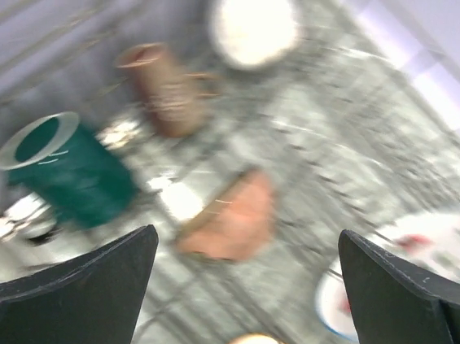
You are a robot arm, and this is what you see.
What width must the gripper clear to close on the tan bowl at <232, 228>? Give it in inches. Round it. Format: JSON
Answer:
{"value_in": 4}
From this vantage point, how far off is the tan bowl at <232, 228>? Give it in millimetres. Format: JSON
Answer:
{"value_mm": 301}
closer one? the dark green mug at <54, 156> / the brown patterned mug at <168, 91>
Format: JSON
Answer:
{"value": "dark green mug"}
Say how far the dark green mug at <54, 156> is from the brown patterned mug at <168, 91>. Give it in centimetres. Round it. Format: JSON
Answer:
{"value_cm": 13}
